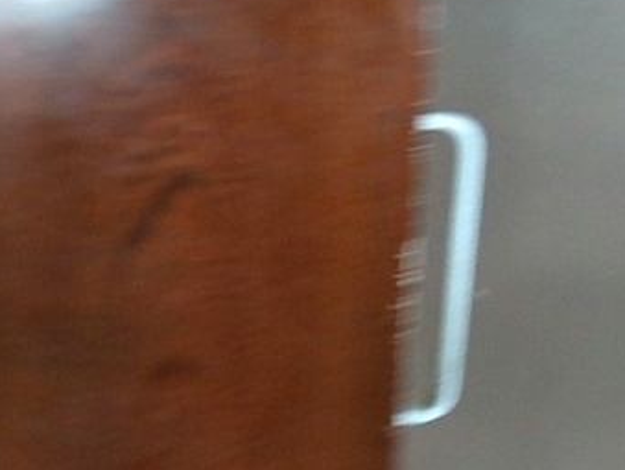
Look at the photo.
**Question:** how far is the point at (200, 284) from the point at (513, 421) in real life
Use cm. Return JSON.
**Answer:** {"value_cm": 34.7}

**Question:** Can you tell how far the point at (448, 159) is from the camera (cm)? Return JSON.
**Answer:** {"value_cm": 52.0}

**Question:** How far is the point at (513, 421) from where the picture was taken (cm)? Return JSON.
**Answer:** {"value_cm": 57.1}

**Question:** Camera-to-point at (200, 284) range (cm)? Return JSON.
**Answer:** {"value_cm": 31.8}

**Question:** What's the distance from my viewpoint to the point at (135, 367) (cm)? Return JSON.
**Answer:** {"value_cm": 32.8}

